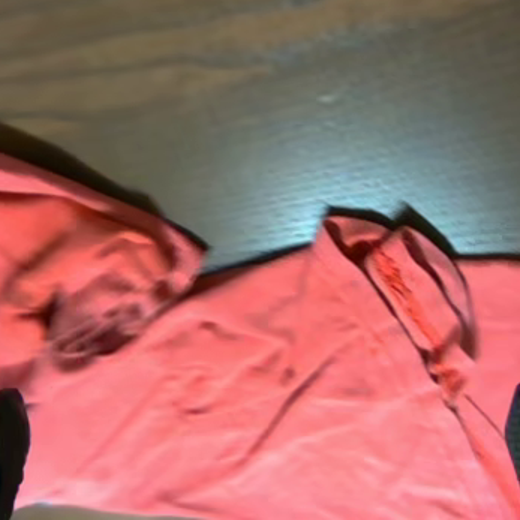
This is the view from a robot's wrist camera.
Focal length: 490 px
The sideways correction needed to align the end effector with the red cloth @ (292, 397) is 1.5 cm to the right.
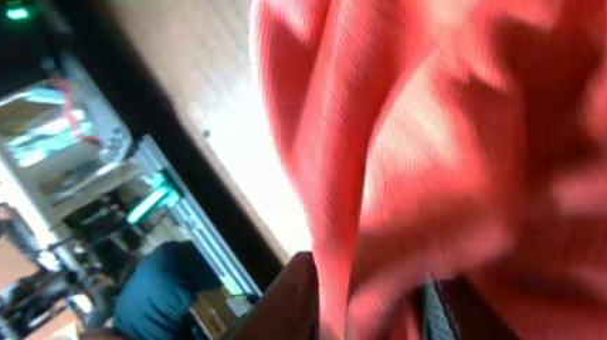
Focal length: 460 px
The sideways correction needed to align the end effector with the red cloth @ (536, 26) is 3.5 cm to the right.
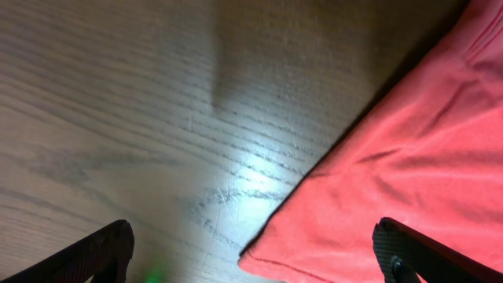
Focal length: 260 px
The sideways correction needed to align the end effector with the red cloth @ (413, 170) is 9.7 cm to the right.
